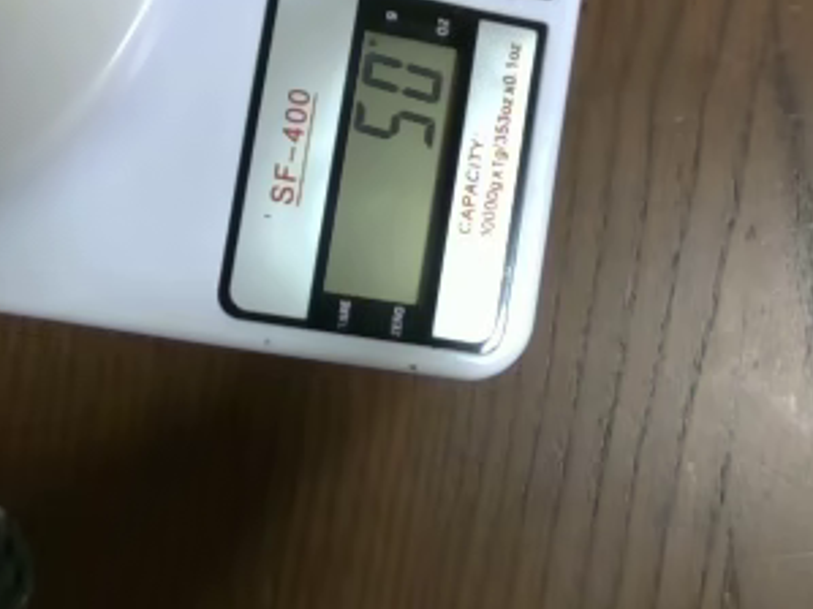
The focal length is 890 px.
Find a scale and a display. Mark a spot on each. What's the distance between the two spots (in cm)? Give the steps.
Scale: pixel (202, 140), depth ~ 16.6 cm
Display: pixel (401, 101), depth ~ 17.5 cm
Offset in the image plane ~ 3.8 cm
Depth offset = 17.5 - 16.6 = 0.9 cm
Straight-line distance = sqrt(offset in the image plane**2 + depth offset**2) = sqrt(3.8**2 + 0.9**2) = 3.9 cm
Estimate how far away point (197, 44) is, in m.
0.167
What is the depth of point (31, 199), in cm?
15.7
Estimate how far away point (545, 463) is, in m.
0.193
